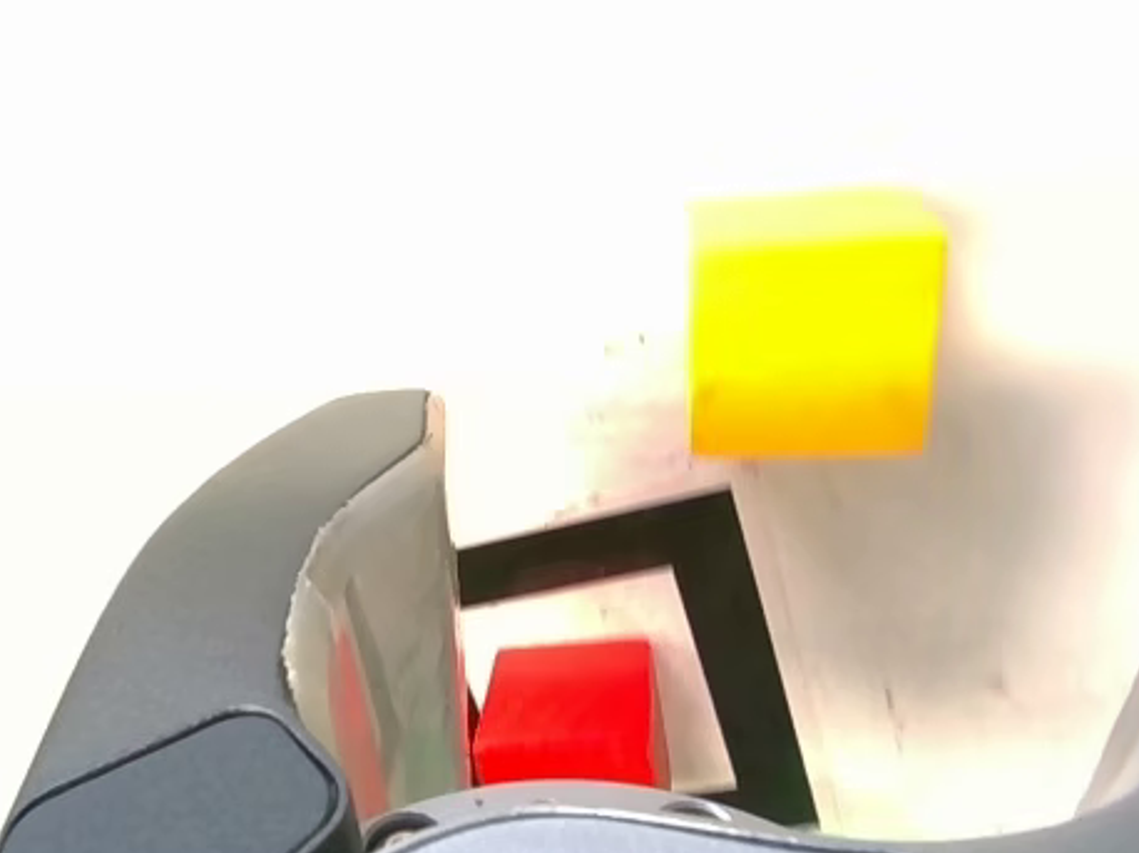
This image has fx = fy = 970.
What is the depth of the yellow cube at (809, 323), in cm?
15.9
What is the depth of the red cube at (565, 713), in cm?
23.0
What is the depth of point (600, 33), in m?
0.19
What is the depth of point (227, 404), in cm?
24.2
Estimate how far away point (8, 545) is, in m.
0.28
